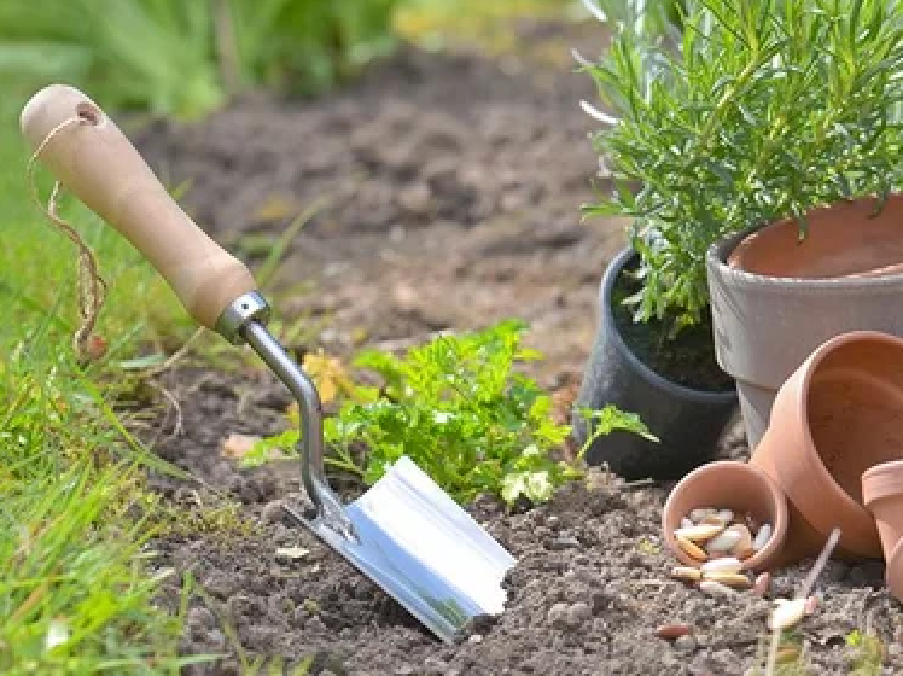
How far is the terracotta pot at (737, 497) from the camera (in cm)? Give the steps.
Opposite edges: (661, 516), (788, 516)
Physical size ≈ 16.4 cm
Size in pixels = 788 - 661 = 127 px
Focal length ≈ 2010 px
Depth = focal length × physical size / size in pixels = 2010 × 16.4 / 127 = 259.6 cm
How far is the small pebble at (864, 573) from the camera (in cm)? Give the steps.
Opposite edges: (843, 578), (884, 578)
Physical size ≈ 5.0 cm
Size in pixels = 884 - 843 = 41 px
Depth = focal length × physical size / size in pixels = 2010 × 5.0 / 41 = 245.1 cm
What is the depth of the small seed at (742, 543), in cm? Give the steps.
Opposite edges: (740, 524), (741, 559)
Physical size ≈ 4.5 cm
Size in pixels = √((741 - 740)² + (559 - 524)²) = 35 px
Depth = focal length × physical size / size in pixels = 2010 × 4.5 / 35 = 258.4 cm
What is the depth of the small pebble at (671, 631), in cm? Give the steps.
Opposite edges: (656, 632), (691, 632)
Physical size ≈ 4.2 cm
Size in pixels = 691 - 656 = 35 px
Depth = focal length × physical size / size in pixels = 2010 × 4.2 / 35 = 241.2 cm
